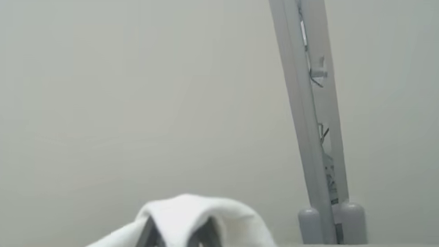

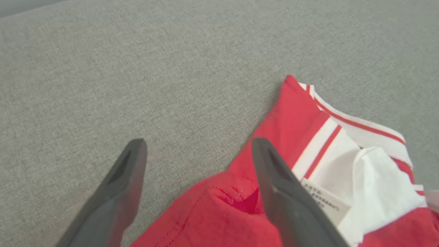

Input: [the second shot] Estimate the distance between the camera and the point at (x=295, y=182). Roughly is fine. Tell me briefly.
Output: I'd estimate 8 cm.
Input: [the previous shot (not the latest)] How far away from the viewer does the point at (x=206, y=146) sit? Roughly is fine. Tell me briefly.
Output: It's roughly 72 cm from the lens.
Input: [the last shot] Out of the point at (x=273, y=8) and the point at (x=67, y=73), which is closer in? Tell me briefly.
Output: The nearer one is the point at (x=67, y=73).
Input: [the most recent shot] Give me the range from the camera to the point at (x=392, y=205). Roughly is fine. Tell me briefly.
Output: 18 cm from the camera.
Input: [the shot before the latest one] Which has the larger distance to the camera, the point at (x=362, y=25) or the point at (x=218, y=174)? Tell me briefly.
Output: The point at (x=218, y=174) is more distant.
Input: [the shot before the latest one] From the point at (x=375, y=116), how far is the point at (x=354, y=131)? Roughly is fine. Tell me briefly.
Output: Approximately 4 cm.
